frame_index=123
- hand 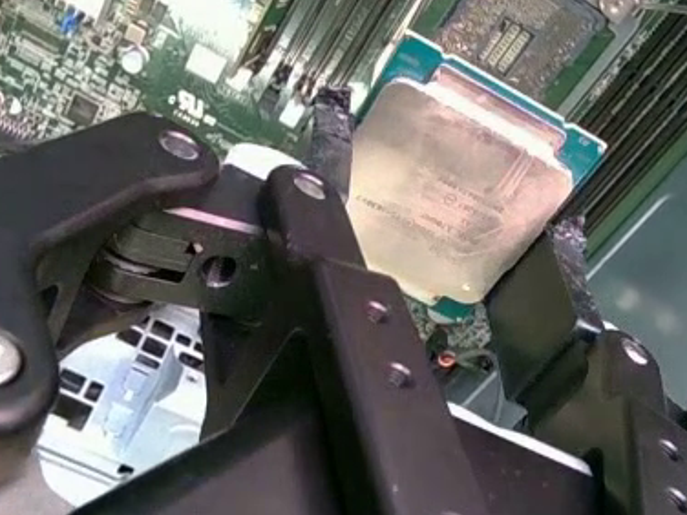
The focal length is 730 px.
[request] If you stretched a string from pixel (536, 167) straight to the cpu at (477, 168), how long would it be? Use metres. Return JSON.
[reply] {"estimate_m": 0.011}
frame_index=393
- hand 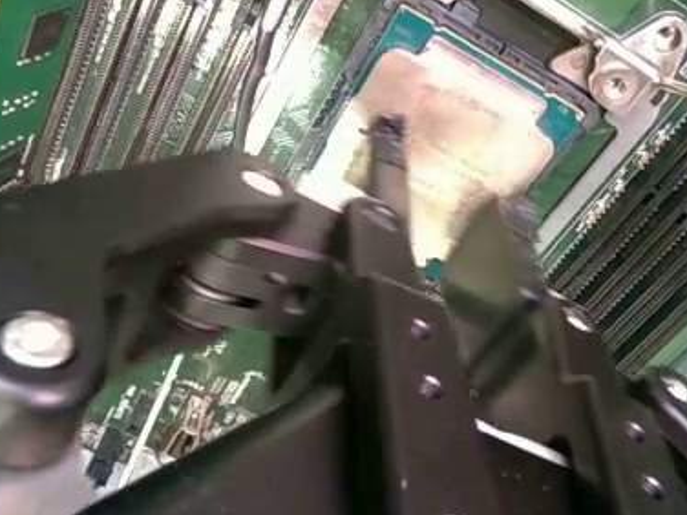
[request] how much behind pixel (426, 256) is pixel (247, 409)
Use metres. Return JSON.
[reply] {"estimate_m": 0.045}
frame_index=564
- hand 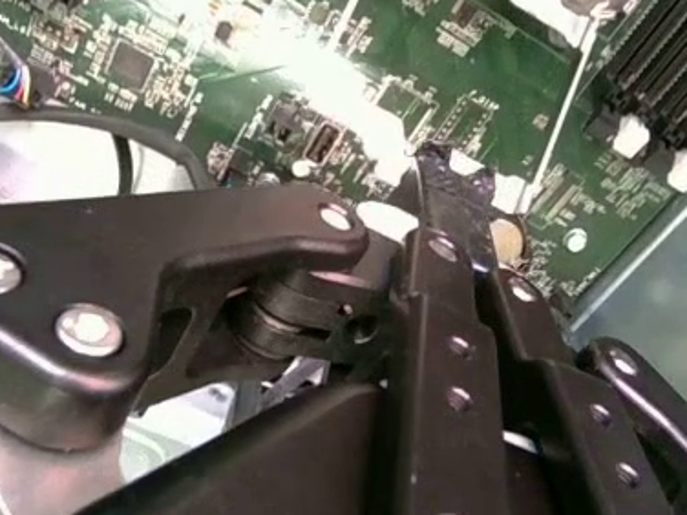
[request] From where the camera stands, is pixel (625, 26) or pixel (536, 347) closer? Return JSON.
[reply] {"estimate": "pixel (536, 347)"}
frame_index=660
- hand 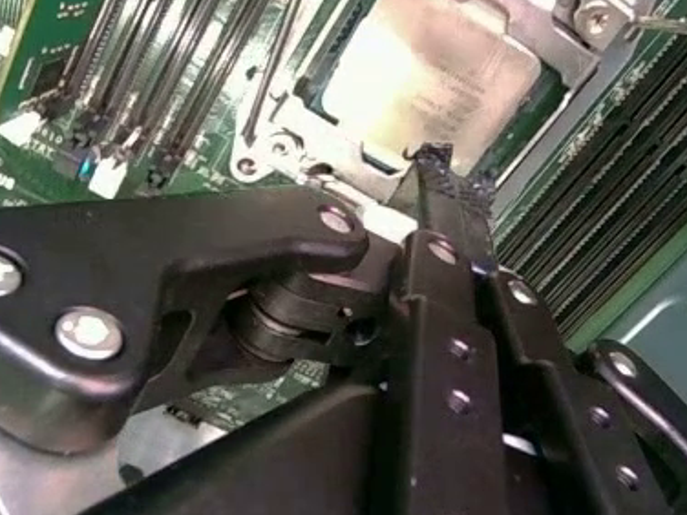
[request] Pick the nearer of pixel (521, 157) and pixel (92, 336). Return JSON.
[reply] {"estimate": "pixel (92, 336)"}
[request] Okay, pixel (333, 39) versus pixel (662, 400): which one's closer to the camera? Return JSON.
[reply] {"estimate": "pixel (662, 400)"}
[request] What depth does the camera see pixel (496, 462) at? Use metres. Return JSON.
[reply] {"estimate_m": 0.076}
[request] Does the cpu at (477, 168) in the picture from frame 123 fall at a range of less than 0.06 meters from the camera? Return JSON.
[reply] {"estimate": false}
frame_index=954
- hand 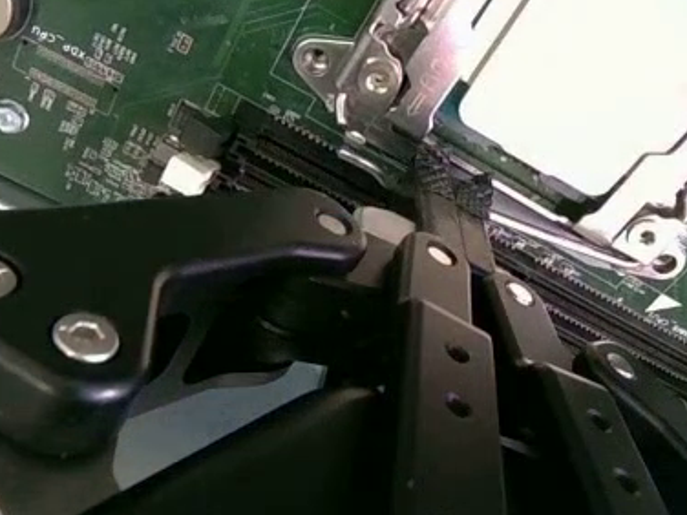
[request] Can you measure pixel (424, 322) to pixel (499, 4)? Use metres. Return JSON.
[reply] {"estimate_m": 0.070}
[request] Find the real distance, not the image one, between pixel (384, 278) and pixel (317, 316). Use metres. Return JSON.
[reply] {"estimate_m": 0.013}
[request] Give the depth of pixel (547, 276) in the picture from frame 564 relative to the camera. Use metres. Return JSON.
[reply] {"estimate_m": 0.243}
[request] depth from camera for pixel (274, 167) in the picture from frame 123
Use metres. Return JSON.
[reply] {"estimate_m": 0.114}
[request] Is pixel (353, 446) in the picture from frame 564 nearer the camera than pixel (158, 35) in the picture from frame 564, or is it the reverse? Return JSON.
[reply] {"estimate": "pixel (353, 446) in the picture from frame 564"}
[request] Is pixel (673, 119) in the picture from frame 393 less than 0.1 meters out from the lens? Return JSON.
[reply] {"estimate": false}
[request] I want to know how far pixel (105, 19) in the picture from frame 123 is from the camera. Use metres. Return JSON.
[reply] {"estimate_m": 0.281}
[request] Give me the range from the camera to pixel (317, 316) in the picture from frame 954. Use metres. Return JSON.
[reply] {"estimate_m": 0.109}
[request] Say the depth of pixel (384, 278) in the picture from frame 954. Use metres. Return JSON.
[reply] {"estimate_m": 0.115}
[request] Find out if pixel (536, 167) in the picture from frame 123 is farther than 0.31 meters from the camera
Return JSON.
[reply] {"estimate": false}
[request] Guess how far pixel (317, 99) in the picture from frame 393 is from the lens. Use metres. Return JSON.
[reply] {"estimate_m": 0.156}
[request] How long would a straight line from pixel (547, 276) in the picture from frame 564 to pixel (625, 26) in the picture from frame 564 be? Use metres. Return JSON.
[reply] {"estimate_m": 0.085}
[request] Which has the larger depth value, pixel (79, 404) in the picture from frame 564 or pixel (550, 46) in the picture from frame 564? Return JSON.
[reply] {"estimate": "pixel (550, 46) in the picture from frame 564"}
